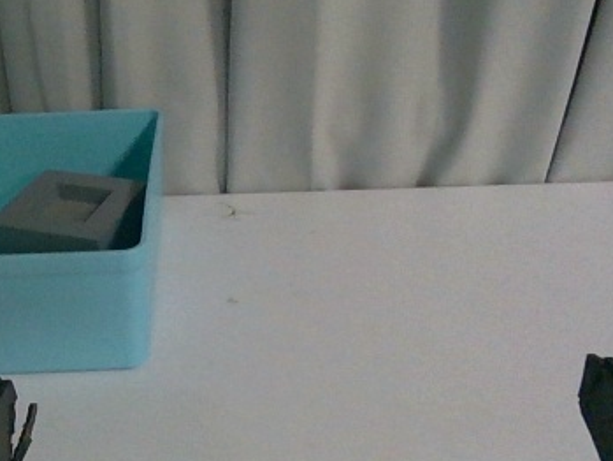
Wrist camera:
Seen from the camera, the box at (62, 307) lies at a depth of 44.8 cm.
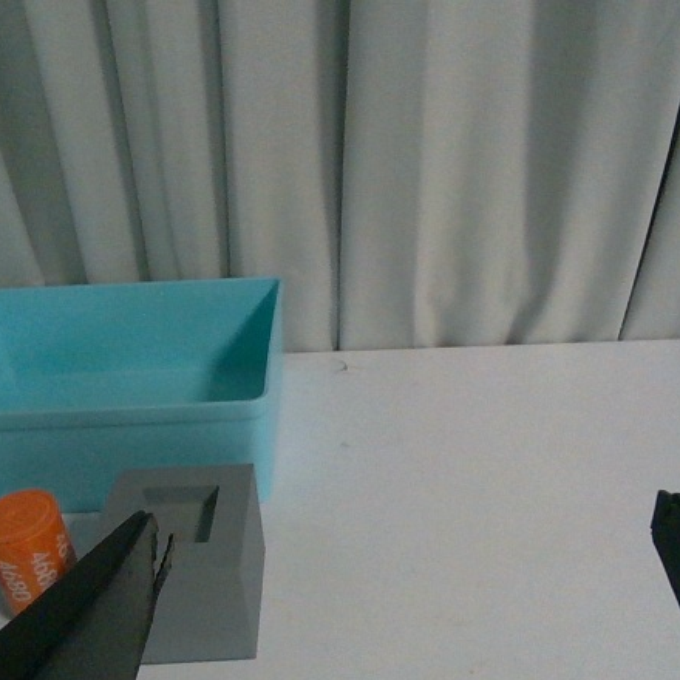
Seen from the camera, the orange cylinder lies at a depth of 35.5 cm.
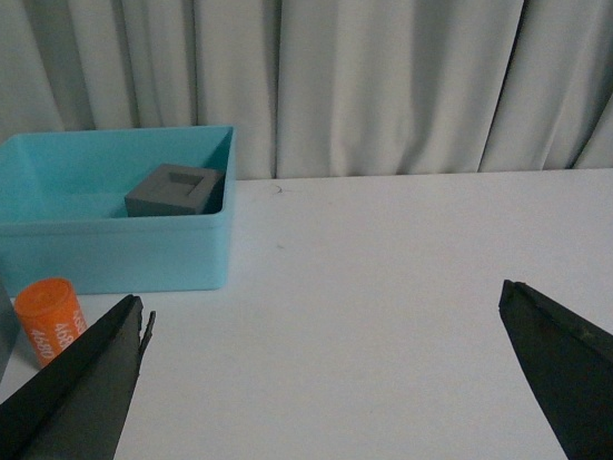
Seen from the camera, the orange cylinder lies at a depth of 35.1 cm.
